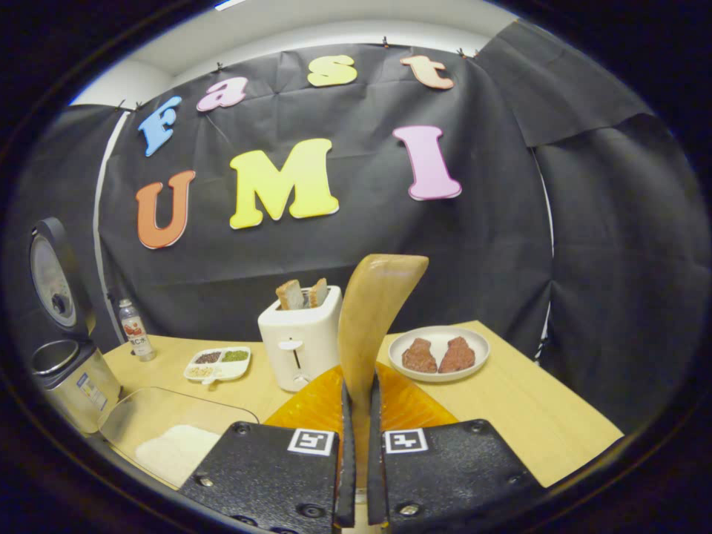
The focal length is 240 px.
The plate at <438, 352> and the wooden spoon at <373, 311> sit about 42.8 cm from each other.
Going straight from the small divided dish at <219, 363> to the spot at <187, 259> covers 44.9 cm.
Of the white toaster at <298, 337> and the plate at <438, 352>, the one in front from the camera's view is the white toaster.
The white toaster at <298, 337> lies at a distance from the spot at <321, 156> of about 63.4 cm.
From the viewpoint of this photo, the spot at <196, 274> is 67.6 cm away.
